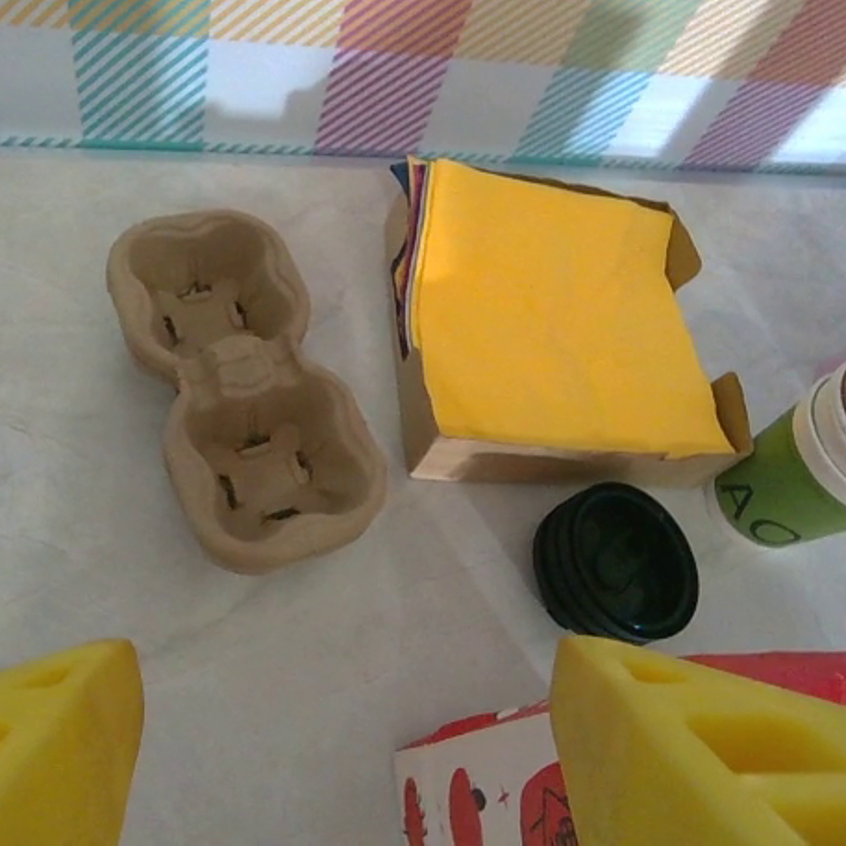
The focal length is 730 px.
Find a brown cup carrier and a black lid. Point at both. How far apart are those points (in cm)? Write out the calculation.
Brown cup carrier: pixel (239, 384), depth ≈ 38.7 cm
Black lid: pixel (613, 561), depth ≈ 41.9 cm
Difference in the image plane ≈ 23.5 cm
Depth difference = 41.9 − 38.7 = 3.2 cm
Distance = √(difference in the image plane² + depth difference²) = √(23.5² + 3.2²) = 23.7 cm
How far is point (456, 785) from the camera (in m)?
0.28
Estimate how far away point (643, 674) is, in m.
0.08
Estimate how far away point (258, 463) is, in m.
0.41
